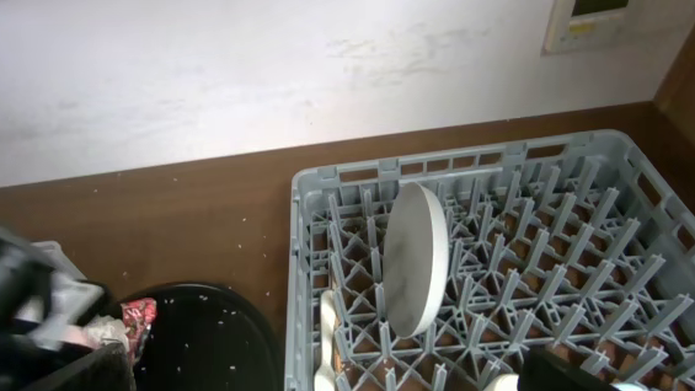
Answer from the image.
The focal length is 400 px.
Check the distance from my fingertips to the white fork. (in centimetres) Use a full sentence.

The gap from the gripper tips to the white fork is around 43.0cm.

